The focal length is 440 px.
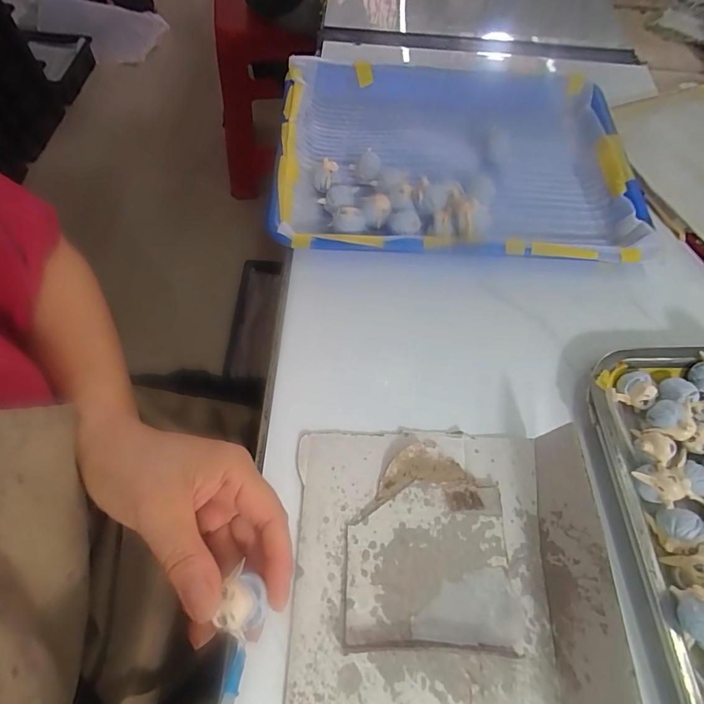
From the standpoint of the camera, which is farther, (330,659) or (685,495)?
(685,495)

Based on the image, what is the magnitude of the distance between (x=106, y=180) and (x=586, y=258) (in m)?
1.953

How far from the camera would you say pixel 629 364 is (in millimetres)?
334

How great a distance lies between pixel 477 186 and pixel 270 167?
1378 millimetres

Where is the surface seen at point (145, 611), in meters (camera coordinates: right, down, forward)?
(-0.146, 0.183, 0.310)

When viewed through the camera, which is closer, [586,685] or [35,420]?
[35,420]

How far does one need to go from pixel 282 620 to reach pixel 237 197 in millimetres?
1710

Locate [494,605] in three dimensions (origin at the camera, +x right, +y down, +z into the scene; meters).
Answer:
(0.086, 0.153, 0.264)

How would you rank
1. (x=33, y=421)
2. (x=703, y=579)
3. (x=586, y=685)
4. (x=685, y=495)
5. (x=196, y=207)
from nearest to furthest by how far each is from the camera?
(x=33, y=421) → (x=586, y=685) → (x=703, y=579) → (x=685, y=495) → (x=196, y=207)

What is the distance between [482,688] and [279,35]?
1.429 metres

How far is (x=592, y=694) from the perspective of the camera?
8.95 inches

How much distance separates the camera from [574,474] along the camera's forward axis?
26.7 centimetres

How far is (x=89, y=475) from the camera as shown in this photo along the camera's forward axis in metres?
0.220

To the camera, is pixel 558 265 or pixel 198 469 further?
pixel 558 265

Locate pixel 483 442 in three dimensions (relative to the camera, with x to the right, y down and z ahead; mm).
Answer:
(94, 64, 312)

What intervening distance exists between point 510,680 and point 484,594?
0.142 feet

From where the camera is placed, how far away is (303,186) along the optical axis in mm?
409

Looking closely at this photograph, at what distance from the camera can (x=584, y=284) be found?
1.194 feet

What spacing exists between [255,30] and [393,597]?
4.890ft

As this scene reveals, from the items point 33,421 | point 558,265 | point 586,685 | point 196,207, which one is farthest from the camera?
point 196,207

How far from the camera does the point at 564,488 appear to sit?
27.3 centimetres

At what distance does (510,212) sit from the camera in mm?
409

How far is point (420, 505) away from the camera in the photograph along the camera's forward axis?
289 millimetres
